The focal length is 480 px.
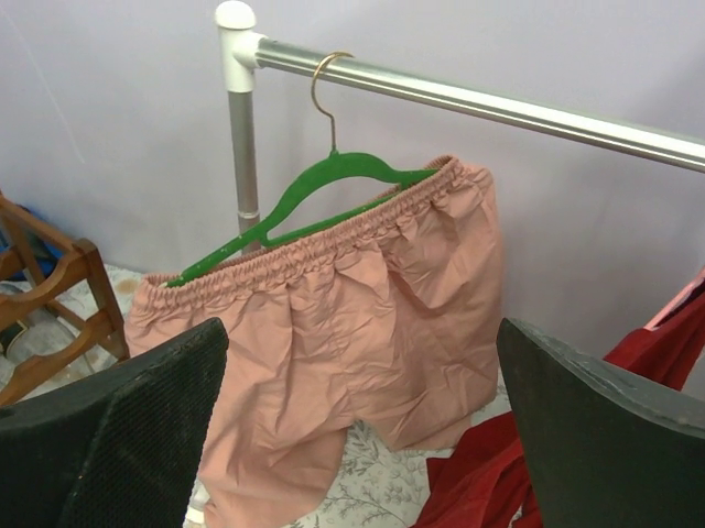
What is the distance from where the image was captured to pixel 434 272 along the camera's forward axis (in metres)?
0.522

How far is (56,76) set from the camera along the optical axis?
2.217 ft

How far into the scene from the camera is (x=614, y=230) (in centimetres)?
61.4

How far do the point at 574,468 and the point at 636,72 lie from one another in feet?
1.736

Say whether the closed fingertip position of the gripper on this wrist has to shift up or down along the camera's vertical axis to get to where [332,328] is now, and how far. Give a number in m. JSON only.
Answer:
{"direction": "down", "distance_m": 0.045}

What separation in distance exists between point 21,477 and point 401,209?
0.418 metres

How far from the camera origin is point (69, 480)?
72 mm

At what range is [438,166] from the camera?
48.5cm

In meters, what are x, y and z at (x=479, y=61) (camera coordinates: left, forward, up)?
(-0.142, 0.525, 0.226)

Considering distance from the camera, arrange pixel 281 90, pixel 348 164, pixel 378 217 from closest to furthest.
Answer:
pixel 348 164
pixel 378 217
pixel 281 90

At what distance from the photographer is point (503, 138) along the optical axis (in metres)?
0.574

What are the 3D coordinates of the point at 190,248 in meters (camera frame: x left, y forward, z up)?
(0.283, 0.841, 0.028)

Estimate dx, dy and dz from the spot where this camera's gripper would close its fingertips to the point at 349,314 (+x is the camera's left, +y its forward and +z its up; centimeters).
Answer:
(0.6, 34.1, -3.1)

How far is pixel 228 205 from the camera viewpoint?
0.753m

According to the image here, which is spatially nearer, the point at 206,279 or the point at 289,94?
the point at 206,279

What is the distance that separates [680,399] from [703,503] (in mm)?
28

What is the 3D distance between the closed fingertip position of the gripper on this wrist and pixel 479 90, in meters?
0.237

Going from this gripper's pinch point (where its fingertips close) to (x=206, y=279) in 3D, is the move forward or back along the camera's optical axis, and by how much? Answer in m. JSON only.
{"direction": "forward", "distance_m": 0.252}

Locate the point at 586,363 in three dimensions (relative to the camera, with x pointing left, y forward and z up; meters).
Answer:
(-0.051, 0.102, -0.022)

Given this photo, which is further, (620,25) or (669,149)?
(620,25)

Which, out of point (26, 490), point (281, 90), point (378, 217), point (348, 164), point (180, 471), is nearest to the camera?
point (26, 490)

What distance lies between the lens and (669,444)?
6.5 centimetres

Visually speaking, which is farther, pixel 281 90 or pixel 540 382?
pixel 281 90

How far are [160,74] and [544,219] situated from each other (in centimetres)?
54.5

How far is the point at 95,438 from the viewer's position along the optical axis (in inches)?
3.09

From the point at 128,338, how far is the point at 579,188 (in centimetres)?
53.4

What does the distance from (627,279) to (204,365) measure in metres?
0.681
